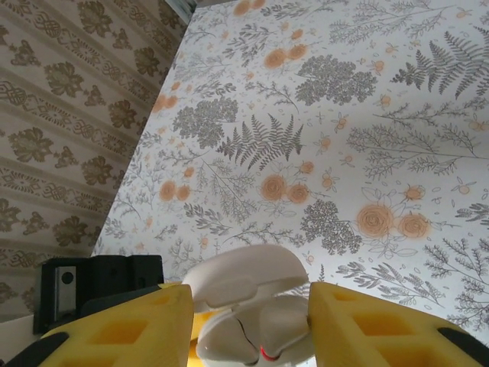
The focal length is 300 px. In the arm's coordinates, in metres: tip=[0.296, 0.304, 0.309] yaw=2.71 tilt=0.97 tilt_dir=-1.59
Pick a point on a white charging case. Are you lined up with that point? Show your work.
White charging case: at (240, 282)
Going straight down, the gripper lands at: (250, 297)
Offset right in the picture ≈ -0.002 m
Offset up in the picture ≈ 0.005 m
Picture right, in the arm's axes = (cos(yaw), sin(yaw)) = (cos(2.71), sin(2.71)) = (-0.908, 0.418)
Picture up, in the arm's axes = (-sin(yaw), cos(yaw)) = (-0.418, -0.908)
Move = offset right × picture right + offset up × picture up = -0.002 × (-0.908, 0.418) + 0.005 × (-0.418, -0.908) = (0.000, -0.005) m
New position = tip + move = (0.296, 0.304) + (0.000, -0.005) = (0.296, 0.299) m
Distance to move = √(0.000² + (-0.005)²) = 0.005 m
Lined up (within 0.02 m)? 0.005 < 0.02, so yes
